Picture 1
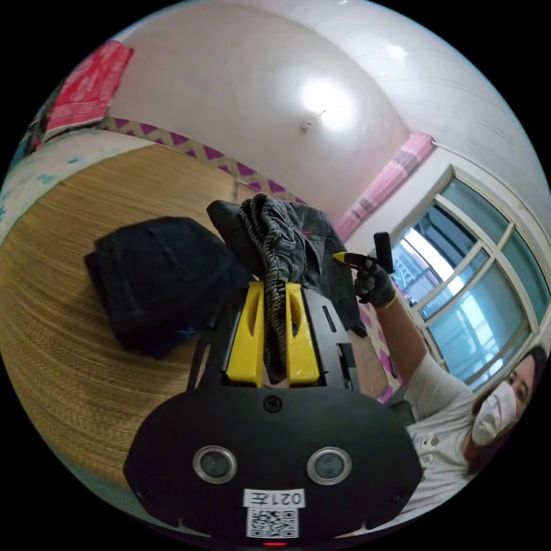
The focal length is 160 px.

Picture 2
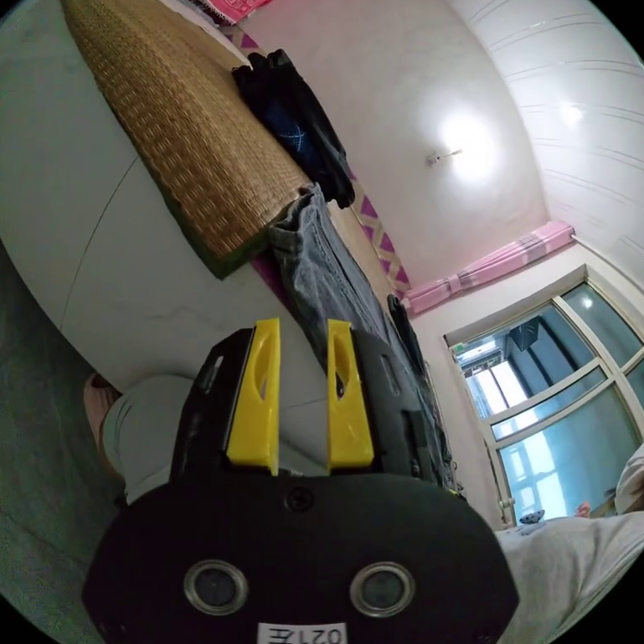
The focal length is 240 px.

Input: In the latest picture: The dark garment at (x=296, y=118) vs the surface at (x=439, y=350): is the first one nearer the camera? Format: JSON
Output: {"estimate": true}
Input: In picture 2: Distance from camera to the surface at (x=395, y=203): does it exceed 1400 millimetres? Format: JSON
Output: {"estimate": true}
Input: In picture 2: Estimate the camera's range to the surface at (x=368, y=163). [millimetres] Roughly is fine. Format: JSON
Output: {"estimate_mm": 1750}
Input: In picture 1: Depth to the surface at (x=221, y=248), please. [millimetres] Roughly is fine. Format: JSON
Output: {"estimate_mm": 403}
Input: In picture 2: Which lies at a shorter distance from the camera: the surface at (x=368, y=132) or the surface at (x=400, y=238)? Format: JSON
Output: {"estimate": "surface at (x=368, y=132)"}
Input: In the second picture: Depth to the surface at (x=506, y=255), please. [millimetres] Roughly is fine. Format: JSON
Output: {"estimate_mm": 1830}
